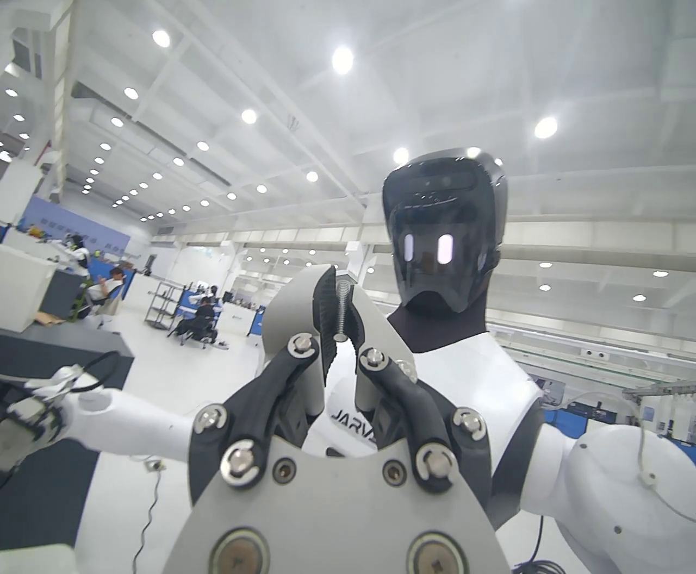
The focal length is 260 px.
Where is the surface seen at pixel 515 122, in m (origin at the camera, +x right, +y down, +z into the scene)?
(2.140, -2.041, 3.008)

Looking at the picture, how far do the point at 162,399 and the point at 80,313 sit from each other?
5.741 feet

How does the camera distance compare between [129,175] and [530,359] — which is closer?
[530,359]

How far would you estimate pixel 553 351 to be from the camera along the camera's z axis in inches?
206.19

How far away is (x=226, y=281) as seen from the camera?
6681 millimetres

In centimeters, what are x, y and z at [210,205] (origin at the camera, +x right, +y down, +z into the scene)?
(-371.0, -246.2, 740.3)

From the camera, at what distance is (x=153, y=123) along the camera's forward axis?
16.626 ft

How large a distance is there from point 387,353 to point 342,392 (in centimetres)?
22.9

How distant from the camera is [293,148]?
4653 millimetres

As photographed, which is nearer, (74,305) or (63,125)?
(74,305)

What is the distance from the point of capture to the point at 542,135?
9.858 feet

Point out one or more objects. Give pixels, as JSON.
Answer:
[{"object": "small silver threaded screw", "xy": [341, 311]}]

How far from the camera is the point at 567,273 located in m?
4.38

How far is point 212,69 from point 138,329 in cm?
449.8

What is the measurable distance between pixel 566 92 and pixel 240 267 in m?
7.04

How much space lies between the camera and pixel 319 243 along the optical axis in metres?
7.10

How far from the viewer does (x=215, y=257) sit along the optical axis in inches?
271.64
